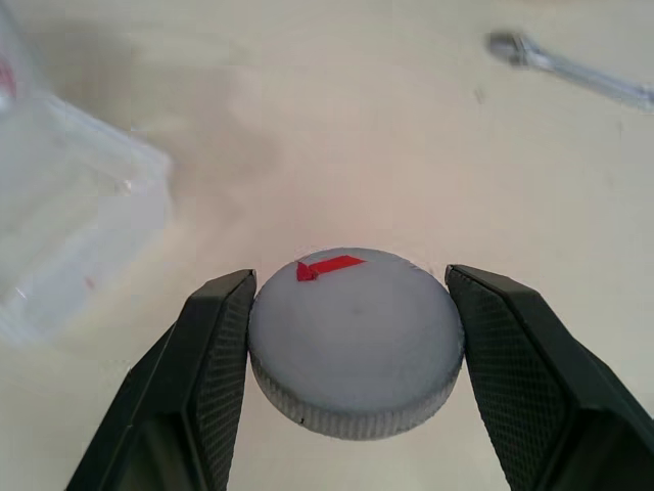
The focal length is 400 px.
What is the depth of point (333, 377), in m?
0.078
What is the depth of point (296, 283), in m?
0.098
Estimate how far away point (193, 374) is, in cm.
6.1
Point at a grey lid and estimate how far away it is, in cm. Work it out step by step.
Pixel: (357, 339)
Edges: (248, 344), (464, 344)
Size in the image = 464 - 248 = 216 px
Physical size ≈ 4.7 cm
Distance = focal length × physical size / size in the image = 400 × 4.7 / 216 = 8.7 cm
